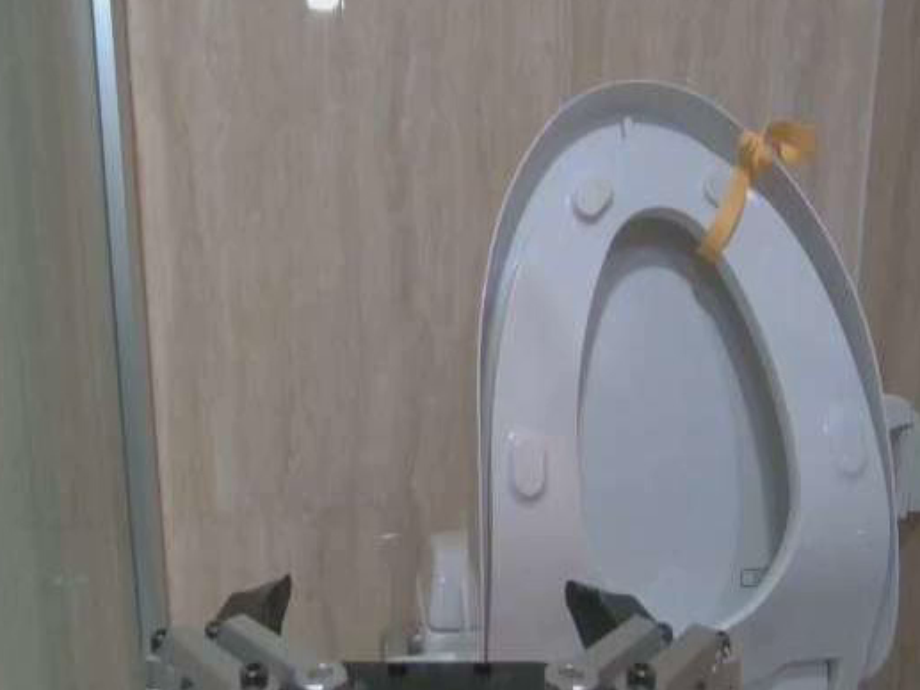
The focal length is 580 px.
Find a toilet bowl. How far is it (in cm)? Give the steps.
Position in the image: (684, 452)
Edges: (479, 457), (892, 457)
Size in the image = 892 - 479 = 413 px
Physical size: about 38.3 cm
Distance = focal length * physical size / size in the image = 580 * 38.3 / 413 = 53.8 cm
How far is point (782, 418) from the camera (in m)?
0.53
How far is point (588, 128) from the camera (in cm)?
58.3
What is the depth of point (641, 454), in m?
0.58
